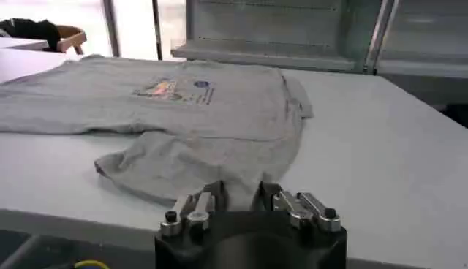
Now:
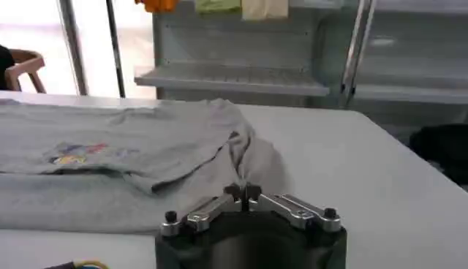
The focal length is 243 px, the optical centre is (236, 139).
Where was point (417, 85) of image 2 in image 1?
[445, 62]
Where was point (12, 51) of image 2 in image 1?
[58, 27]
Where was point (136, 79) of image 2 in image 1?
[172, 51]
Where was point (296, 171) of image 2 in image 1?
[322, 110]
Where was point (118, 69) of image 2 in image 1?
[158, 43]
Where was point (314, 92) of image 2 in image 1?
[339, 66]
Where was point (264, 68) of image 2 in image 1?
[290, 44]
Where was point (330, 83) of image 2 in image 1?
[354, 58]
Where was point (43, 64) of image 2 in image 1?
[85, 39]
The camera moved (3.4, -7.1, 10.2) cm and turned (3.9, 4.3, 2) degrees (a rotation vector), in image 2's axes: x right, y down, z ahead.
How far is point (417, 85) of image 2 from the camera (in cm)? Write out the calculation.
In image 1: (445, 62)
Lens distortion: small
With the camera's turn undone = (445, 62) rotated by (-3.9, -4.3, -2) degrees = (409, 77)
Shift in x = 409 - 417 = -8 px, too small to triangulate
Estimated depth ≈ 125.1 cm
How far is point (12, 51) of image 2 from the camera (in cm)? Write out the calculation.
In image 1: (58, 27)
Lens distortion: small
With the camera's turn undone = (58, 27) rotated by (-3.9, -4.3, -2) degrees = (30, 47)
Shift in x = 30 - 12 = 18 px
Pixels from centre = 30 - 236 = -206 px
Depth = (focal length × move right - pixels from centre × move ahead) / shift = (243 × 3.4 - (-206) × 10.2) / 18 = (826.2 - (-2101.2)) / 18 = 2927.4 / 18 = 162.6 cm
